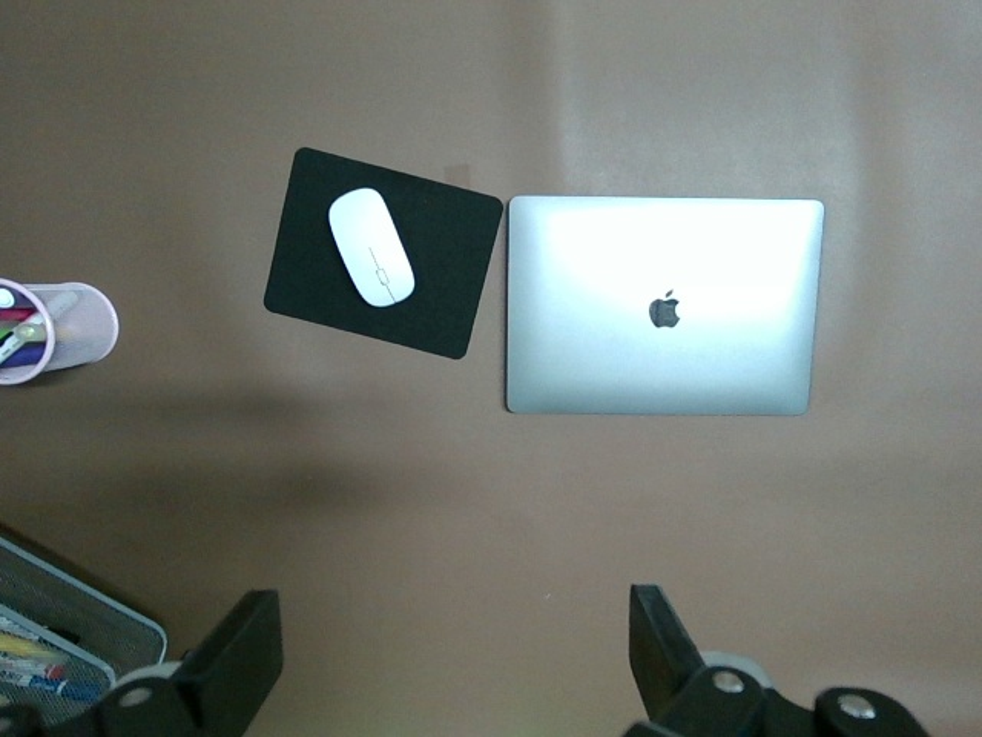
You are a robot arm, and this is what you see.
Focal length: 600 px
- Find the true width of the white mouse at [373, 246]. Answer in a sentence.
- It measures about 5.5cm.
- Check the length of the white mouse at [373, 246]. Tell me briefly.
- 11.4cm end to end.
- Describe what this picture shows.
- A closed silver laptop sits beside a white mouse on a black mouse pad on a brownish surface, with a pale pink pen cup and a mesh organizer at the left and black gripper fingers at the bottom edge.
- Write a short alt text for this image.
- Overhead view of a closed silver laptop, a white mouse on a black pad, and pen holders, seen past an open gripper.
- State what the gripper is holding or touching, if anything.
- Nothing; the gripper is empty.
